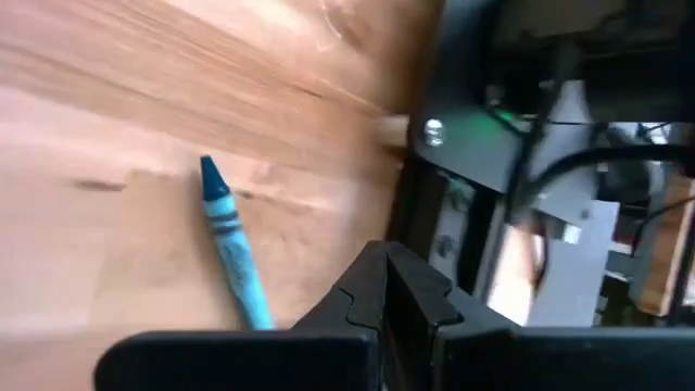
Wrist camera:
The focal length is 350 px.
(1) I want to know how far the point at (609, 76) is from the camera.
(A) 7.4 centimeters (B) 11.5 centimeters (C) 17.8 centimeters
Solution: B
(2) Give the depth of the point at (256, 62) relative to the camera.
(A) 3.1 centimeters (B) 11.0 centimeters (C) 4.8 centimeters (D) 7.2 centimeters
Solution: B
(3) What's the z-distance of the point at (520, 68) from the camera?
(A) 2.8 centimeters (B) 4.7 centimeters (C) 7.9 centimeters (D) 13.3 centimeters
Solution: D
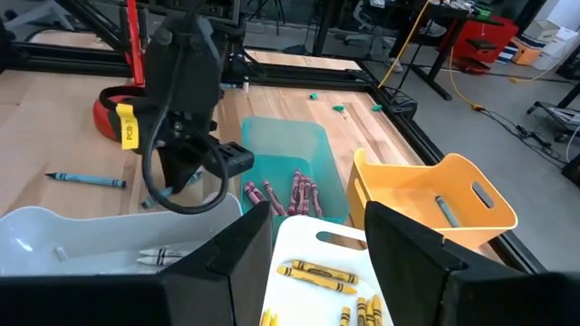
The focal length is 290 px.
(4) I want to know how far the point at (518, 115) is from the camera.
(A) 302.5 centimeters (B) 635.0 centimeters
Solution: A
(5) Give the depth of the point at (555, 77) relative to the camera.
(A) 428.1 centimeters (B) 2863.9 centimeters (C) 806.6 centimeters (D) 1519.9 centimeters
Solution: A
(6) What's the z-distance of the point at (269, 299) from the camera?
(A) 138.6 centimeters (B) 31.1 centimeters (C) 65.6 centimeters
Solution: B
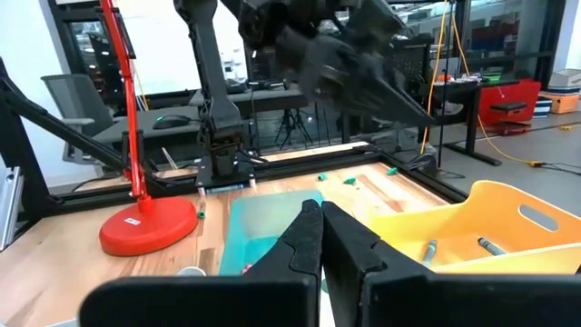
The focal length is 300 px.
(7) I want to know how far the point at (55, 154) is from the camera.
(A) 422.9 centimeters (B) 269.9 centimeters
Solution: B
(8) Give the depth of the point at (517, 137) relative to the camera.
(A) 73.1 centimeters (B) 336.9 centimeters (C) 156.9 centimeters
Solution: B
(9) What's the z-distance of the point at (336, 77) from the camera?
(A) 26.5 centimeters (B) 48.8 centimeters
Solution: A
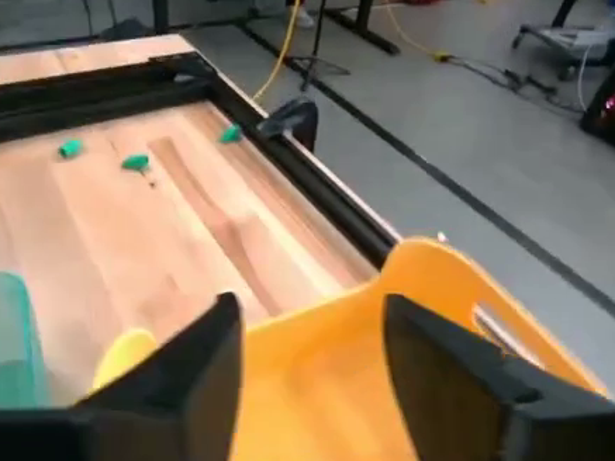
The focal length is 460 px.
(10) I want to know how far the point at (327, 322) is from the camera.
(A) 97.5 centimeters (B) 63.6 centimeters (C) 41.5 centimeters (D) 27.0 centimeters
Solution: D
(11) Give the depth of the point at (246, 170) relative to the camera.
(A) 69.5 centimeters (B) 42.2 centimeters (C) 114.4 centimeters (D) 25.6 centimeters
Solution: B
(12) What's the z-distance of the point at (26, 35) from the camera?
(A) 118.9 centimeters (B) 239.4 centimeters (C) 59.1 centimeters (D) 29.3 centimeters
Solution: B
